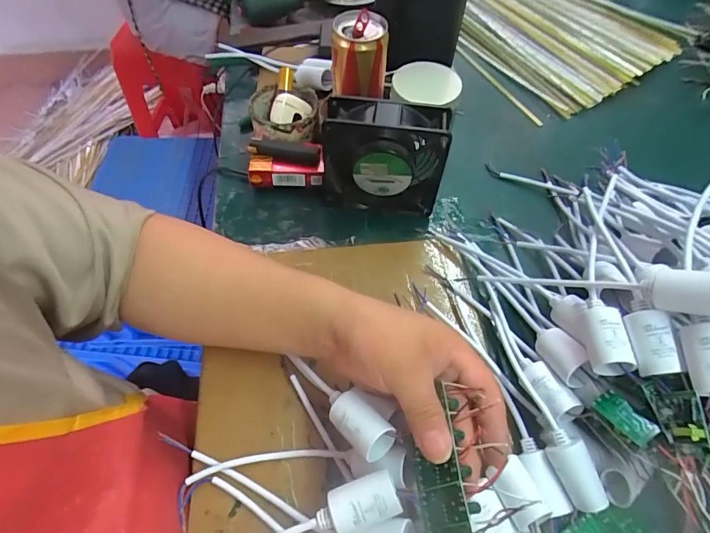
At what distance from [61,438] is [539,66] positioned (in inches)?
27.08

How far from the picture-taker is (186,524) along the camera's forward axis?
31.0 cm

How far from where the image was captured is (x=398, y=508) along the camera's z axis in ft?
0.872

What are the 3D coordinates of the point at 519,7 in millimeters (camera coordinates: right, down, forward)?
(266, -418, 668)

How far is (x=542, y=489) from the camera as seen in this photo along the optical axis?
12.02 inches

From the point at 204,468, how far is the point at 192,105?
3.820 ft

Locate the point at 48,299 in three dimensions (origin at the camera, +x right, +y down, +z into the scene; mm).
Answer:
(-200, 21, 269)

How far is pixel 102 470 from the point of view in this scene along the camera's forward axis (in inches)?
9.97

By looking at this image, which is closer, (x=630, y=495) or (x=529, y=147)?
(x=630, y=495)

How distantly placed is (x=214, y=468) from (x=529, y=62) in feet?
2.131

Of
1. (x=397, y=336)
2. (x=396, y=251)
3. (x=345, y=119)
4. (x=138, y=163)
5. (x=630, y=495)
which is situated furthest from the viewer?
(x=138, y=163)

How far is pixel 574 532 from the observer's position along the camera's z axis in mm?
297

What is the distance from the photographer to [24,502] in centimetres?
20.5

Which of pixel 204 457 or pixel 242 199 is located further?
pixel 242 199

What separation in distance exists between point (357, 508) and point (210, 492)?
131 millimetres

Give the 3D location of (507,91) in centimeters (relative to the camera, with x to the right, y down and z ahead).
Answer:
(21.6, -24.7, 58.4)

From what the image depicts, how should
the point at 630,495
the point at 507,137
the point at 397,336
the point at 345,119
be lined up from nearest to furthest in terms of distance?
the point at 397,336
the point at 630,495
the point at 345,119
the point at 507,137

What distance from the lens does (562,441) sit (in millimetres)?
301

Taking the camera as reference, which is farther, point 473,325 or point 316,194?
point 316,194

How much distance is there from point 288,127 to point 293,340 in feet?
0.877

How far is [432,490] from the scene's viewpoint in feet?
0.847

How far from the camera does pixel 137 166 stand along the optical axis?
3.287ft

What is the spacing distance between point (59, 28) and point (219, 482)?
4.875ft
